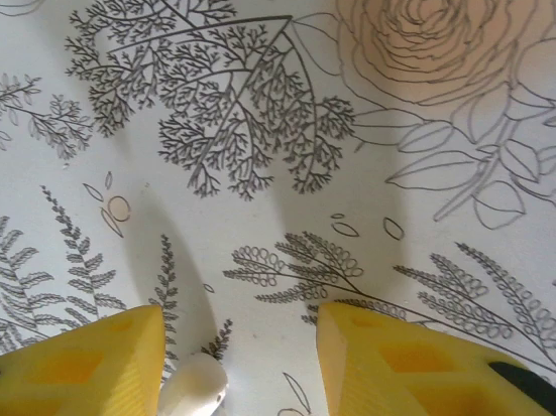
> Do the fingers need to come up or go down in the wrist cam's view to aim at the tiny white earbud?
down
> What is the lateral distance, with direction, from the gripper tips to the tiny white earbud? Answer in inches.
left: 0.5
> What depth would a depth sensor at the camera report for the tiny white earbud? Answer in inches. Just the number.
4.0
